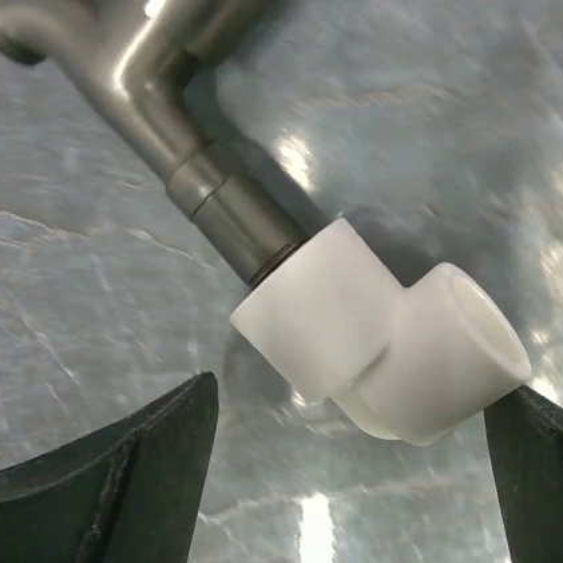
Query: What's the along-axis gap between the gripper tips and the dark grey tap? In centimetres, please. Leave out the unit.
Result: 5
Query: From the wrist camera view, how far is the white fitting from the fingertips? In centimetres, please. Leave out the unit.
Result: 3
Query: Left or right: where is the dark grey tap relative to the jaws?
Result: left
